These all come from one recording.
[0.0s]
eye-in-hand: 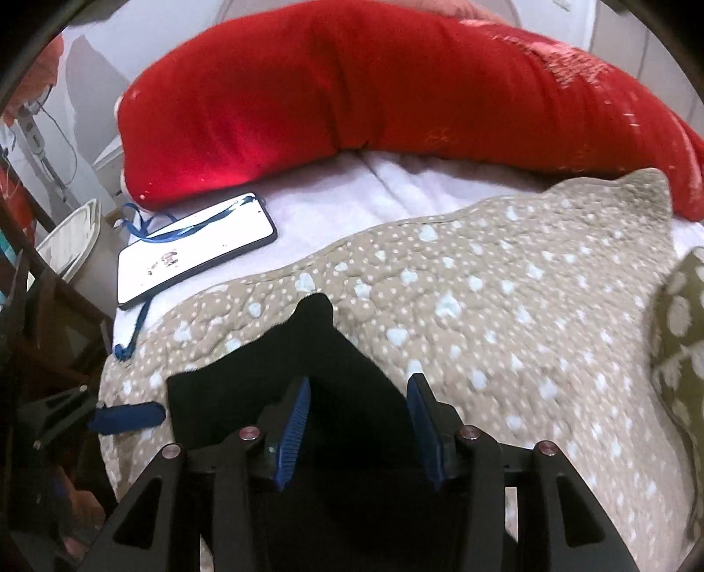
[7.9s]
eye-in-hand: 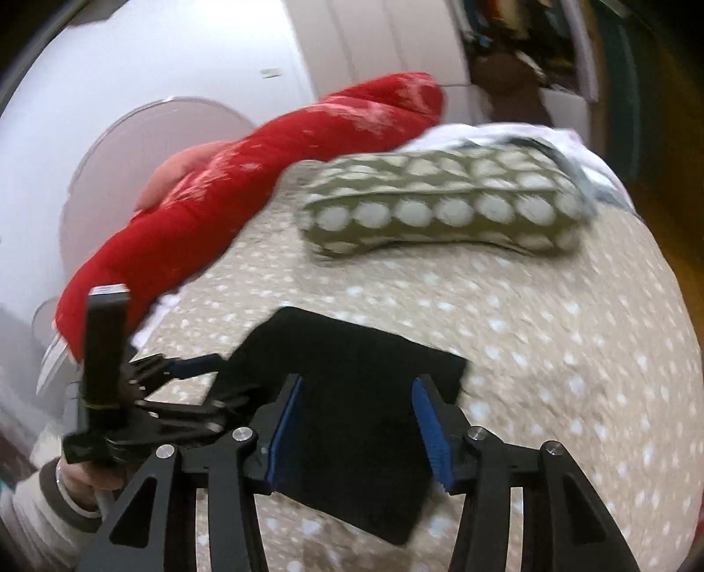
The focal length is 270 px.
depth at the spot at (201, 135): 1192 millimetres
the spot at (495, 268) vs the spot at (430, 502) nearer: The spot at (430, 502)
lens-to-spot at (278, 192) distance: 553 millimetres
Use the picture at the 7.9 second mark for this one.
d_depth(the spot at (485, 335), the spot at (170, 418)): 97 millimetres
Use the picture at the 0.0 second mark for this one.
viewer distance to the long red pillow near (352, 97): 167 millimetres
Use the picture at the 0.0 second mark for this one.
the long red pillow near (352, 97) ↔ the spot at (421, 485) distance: 264 millimetres
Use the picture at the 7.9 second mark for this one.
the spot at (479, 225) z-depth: 292 millimetres
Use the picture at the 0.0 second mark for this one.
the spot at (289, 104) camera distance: 163 millimetres
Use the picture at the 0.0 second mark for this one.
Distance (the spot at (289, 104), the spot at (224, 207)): 118 millimetres
